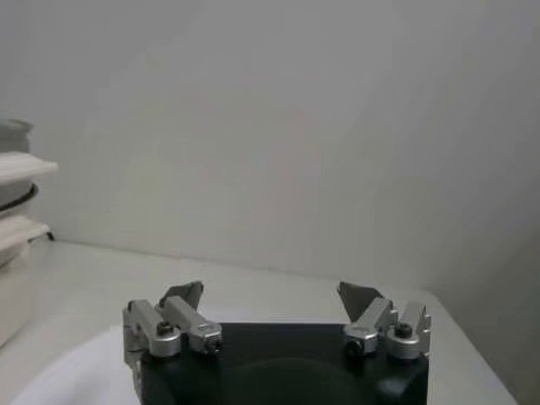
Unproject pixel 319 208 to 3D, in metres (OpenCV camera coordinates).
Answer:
(0.078, 0.010, 0.582)

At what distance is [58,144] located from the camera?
1.961 feet

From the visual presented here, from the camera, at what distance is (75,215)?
2.037ft

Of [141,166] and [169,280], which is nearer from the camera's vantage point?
[169,280]

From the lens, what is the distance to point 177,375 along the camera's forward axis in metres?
0.13

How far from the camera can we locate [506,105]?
52.4 cm

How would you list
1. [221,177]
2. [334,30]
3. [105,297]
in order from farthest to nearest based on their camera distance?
[221,177], [334,30], [105,297]

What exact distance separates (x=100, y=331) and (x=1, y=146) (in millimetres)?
222

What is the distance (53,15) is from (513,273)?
0.84 metres

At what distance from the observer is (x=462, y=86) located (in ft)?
1.71

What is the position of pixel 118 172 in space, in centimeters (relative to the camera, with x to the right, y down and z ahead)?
(-25.7, -5.1, 59.7)

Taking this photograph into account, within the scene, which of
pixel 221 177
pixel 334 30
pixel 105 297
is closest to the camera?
pixel 105 297

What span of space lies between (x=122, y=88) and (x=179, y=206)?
212mm

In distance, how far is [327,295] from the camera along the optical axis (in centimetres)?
54.7

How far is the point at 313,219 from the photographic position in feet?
1.93

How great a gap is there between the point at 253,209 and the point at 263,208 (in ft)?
0.05

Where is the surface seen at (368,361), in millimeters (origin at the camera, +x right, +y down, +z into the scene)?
(39, 63, 144)

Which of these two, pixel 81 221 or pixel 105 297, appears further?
pixel 81 221

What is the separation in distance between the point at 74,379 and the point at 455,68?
590 mm

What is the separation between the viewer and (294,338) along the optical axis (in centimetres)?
15.8

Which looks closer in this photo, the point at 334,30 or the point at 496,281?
the point at 334,30

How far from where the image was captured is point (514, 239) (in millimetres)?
573

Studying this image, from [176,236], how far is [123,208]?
103 mm
